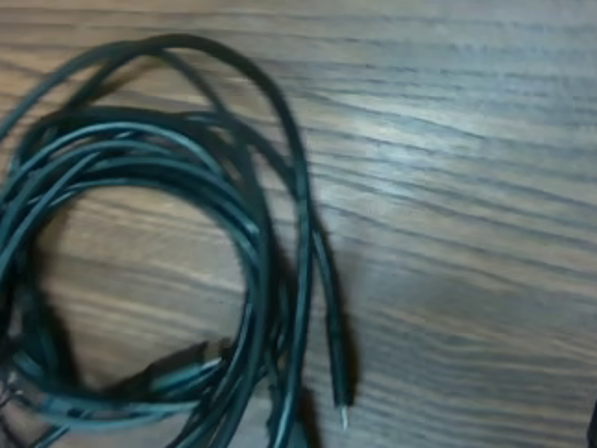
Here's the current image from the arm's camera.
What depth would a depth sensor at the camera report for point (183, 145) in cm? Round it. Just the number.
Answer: 21
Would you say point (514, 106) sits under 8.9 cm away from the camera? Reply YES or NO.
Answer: NO
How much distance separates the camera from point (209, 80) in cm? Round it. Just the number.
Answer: 21
